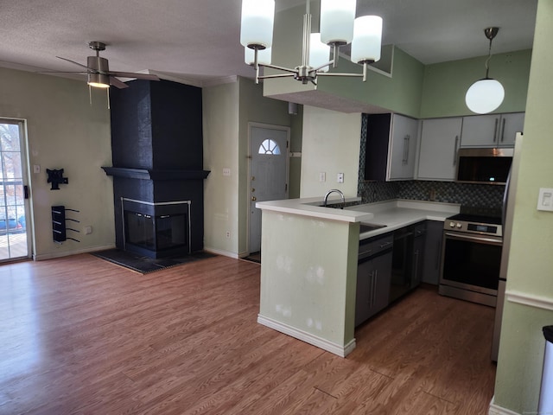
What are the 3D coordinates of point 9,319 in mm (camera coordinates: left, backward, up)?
(2367, -3076, -994)

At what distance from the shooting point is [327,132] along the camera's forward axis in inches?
157

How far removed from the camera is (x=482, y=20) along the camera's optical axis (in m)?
2.84

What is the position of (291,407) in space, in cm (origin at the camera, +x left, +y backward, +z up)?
(-9, -205, -119)

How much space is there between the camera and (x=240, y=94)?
4875mm

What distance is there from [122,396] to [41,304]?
1.88 meters

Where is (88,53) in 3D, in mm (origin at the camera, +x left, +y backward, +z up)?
(2121, -3910, 1741)

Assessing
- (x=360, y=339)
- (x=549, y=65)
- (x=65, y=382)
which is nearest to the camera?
(x=549, y=65)

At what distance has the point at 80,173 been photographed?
516 centimetres

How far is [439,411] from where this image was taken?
2039mm

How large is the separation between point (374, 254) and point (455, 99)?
2275mm

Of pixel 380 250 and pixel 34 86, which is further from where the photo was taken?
pixel 34 86

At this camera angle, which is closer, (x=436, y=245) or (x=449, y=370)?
(x=449, y=370)

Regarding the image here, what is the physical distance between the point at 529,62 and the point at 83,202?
233 inches

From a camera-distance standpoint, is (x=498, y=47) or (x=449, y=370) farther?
(x=498, y=47)

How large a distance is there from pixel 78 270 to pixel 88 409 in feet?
9.60

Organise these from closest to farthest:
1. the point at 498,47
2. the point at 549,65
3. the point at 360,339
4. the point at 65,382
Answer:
the point at 549,65
the point at 65,382
the point at 360,339
the point at 498,47

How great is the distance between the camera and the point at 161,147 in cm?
482

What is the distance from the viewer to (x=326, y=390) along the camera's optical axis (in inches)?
87.0

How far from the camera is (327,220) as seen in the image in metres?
2.58

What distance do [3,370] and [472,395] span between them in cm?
309

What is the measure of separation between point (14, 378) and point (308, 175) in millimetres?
3218

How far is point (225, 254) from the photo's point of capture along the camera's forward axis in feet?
17.3
